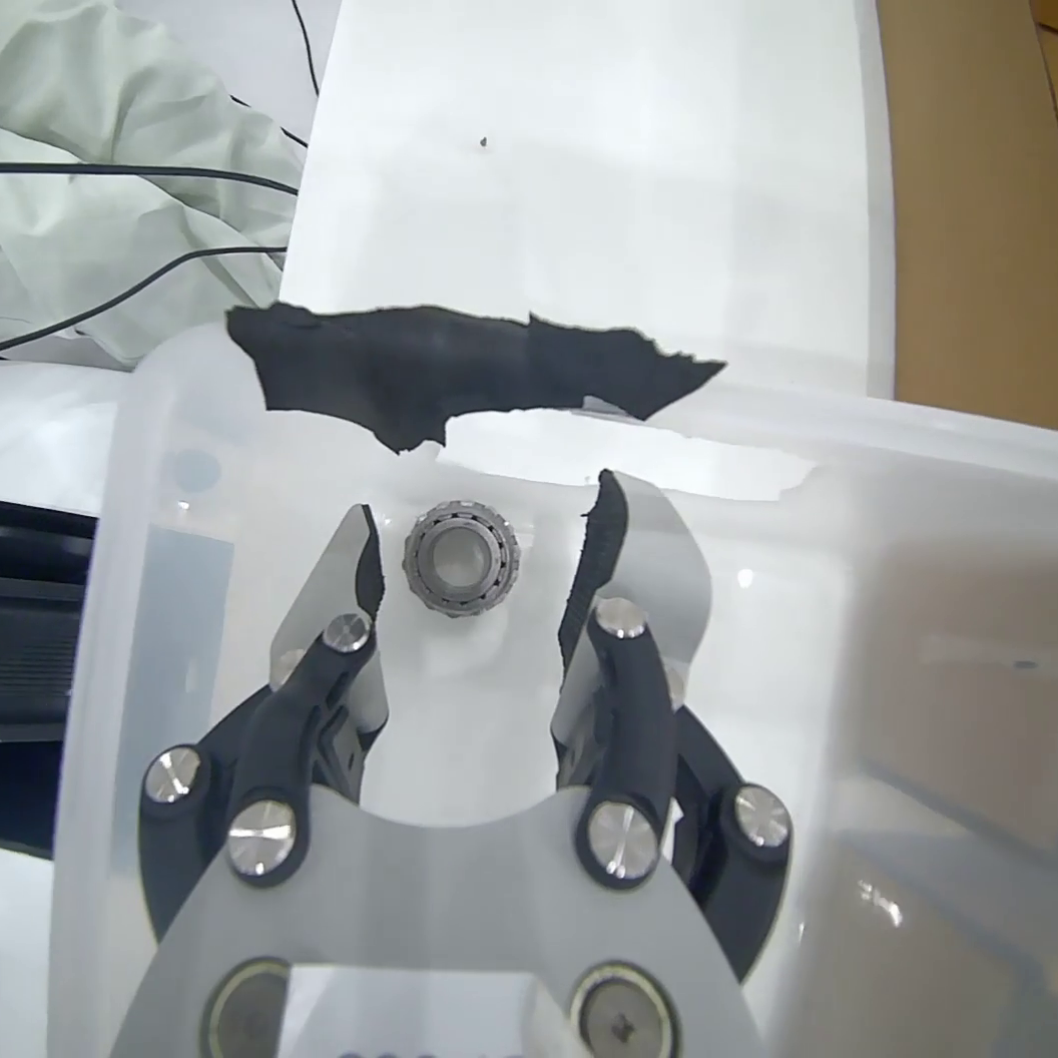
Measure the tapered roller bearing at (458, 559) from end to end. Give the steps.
Actual span ≈ 3.6 cm
Edge pixels: (403, 559), (519, 559)
Span in pixels = 519 − 403 = 116 px
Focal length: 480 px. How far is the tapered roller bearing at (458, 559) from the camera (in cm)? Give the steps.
Depth = focal length × actual span ÷ span in pixels = 480 × 3.6 ÷ 116 = 14.9 cm
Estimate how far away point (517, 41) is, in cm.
17.6
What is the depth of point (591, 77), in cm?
17.3
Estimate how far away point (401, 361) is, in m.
0.068
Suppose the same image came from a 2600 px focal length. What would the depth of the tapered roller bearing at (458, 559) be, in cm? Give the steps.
Depth = focal length × actual span ÷ span in pixels = 2600 × 3.6 ÷ 116 = 80.7 cm
